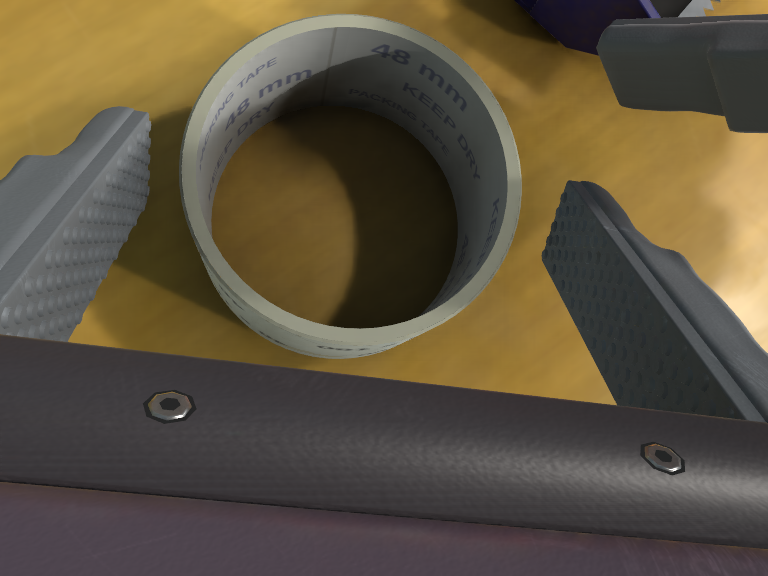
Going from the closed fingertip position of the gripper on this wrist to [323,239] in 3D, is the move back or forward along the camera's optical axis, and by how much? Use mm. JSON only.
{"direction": "forward", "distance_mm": 35}

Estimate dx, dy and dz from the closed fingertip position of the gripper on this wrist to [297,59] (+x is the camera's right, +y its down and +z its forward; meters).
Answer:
(-0.017, -0.036, 0.006)

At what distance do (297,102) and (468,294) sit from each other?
0.087m

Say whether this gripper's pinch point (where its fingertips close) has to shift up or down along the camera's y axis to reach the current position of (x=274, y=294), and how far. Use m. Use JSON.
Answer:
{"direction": "down", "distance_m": 0.027}

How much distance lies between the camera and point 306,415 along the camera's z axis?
0.231ft

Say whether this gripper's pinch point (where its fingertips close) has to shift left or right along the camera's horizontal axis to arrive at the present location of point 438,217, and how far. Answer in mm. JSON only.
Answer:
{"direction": "right", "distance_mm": 24}

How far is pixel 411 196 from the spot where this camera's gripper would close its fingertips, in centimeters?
4.4

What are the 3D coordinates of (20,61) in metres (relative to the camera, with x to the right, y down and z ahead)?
(-0.108, -0.067, 0.213)

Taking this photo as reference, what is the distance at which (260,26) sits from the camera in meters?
0.227

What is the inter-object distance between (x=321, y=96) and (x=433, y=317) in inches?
3.42

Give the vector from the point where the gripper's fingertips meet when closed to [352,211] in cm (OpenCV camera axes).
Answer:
(-0.3, 0.1, 3.8)

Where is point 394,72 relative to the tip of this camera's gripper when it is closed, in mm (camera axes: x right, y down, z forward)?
(9, -35, 15)

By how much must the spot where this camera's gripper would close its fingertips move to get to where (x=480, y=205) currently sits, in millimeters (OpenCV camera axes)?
(34, 2, 18)

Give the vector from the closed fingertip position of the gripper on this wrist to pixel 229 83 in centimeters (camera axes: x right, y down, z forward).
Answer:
(-3.1, -2.5, -1.0)

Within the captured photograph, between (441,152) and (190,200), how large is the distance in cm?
8.7

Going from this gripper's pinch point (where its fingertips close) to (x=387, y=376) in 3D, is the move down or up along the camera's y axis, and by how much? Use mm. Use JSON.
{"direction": "down", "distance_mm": 52}

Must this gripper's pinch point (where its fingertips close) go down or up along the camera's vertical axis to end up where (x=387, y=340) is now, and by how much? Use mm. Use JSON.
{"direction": "down", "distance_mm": 37}

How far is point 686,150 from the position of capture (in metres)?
0.244

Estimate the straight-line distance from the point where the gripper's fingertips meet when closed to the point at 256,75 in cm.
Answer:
4.0

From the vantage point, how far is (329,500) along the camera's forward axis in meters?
0.062
